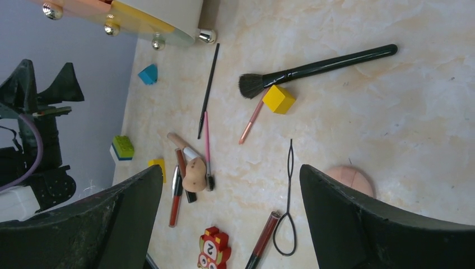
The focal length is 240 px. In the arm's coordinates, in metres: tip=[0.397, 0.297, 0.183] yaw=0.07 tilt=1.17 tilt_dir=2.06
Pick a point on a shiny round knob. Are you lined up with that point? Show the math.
Shiny round knob: at (53, 15)
Spot straight below the gripper: (333, 169)
Gap right in the picture ≈ -0.265 m
Gap up in the picture ≈ 0.194 m
Picture right, in the arm's axes = (cos(yaw), sin(yaw)) = (cos(0.07), sin(0.07)) = (0.998, 0.070)
Picture up, in the arm's axes = (-sin(yaw), cos(yaw)) = (-0.070, 0.998)
Move = gap right × picture right + gap up × picture up = -0.265 × (0.998, 0.070) + 0.194 × (-0.070, 0.998) = (-0.278, 0.175) m
Goal = tip + move = (0.397, 0.297) + (-0.278, 0.175) = (0.119, 0.472) m
Distance to move = √((-0.278)² + 0.175²) = 0.328 m
Lined up (within 0.02 m)? 0.328 ≥ 0.02, so no
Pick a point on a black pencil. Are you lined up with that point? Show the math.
Black pencil: at (212, 74)
Spot straight below the gripper: (333, 169)
Gap right in the picture ≈ -0.193 m
Gap up in the picture ≈ 0.158 m
Picture right, in the arm's axes = (cos(yaw), sin(yaw)) = (cos(0.07), sin(0.07)) = (0.998, 0.070)
Picture up, in the arm's axes = (-sin(yaw), cos(yaw)) = (-0.070, 0.998)
Move = gap right × picture right + gap up × picture up = -0.193 × (0.998, 0.070) + 0.158 × (-0.070, 0.998) = (-0.204, 0.144) m
Goal = tip + move = (0.397, 0.297) + (-0.204, 0.144) = (0.193, 0.441) m
Distance to move = √((-0.204)² + 0.144²) = 0.250 m
Lined up (within 0.02 m)? 0.250 ≥ 0.02, so no
